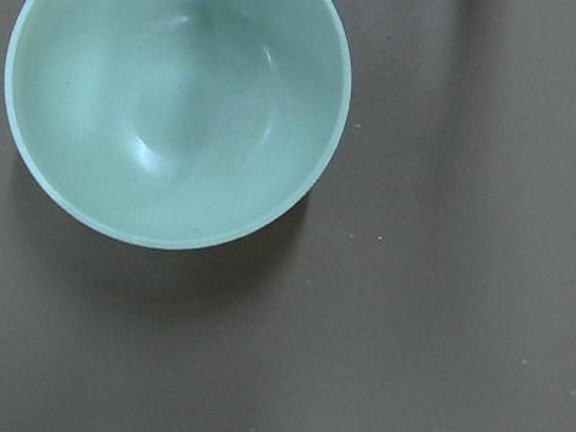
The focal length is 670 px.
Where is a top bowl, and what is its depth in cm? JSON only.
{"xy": [178, 68], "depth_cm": 31.4}
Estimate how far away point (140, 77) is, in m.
0.311
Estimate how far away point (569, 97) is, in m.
0.319
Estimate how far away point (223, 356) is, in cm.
29.5
